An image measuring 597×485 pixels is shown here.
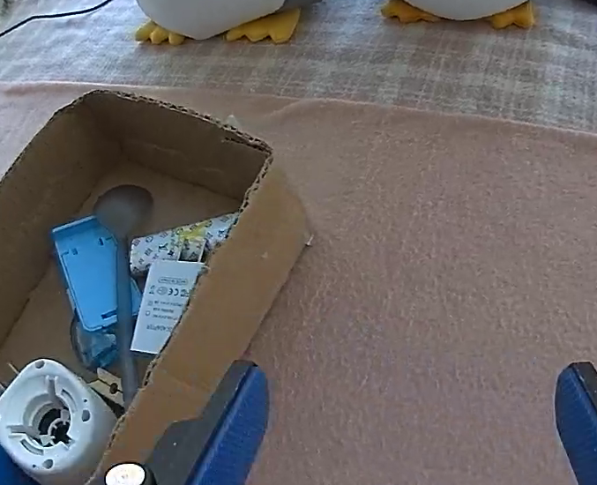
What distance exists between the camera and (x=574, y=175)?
24.9 cm

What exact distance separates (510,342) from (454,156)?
10.7 cm

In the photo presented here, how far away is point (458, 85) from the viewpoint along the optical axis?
1.000 ft

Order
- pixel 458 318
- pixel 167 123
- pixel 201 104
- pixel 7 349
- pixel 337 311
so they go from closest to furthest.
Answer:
pixel 458 318 → pixel 337 311 → pixel 167 123 → pixel 7 349 → pixel 201 104

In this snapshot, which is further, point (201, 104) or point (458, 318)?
point (201, 104)

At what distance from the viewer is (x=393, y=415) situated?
22.2 centimetres

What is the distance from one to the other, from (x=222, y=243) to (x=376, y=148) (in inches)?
4.85

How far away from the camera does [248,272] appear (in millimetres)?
232

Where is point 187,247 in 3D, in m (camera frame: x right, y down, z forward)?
(-0.057, 0.003, 0.277)

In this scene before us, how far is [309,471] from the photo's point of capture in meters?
0.221

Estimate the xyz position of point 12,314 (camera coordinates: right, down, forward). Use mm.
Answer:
(-184, 45, 311)

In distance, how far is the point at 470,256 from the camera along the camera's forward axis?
0.811 feet

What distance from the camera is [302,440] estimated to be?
22.9 cm

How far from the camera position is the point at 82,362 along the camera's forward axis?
271mm

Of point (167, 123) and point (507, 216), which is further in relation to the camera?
point (167, 123)

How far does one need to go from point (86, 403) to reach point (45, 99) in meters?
0.319

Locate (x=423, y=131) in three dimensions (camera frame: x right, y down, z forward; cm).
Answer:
(6.8, -6.1, 29.2)

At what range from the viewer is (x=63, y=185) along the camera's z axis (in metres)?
0.321

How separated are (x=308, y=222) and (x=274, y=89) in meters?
0.121

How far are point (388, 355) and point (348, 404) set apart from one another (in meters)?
0.028

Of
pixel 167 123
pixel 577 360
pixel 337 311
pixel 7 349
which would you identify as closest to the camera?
pixel 577 360

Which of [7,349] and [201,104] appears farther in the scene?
[201,104]

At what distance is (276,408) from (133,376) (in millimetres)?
68
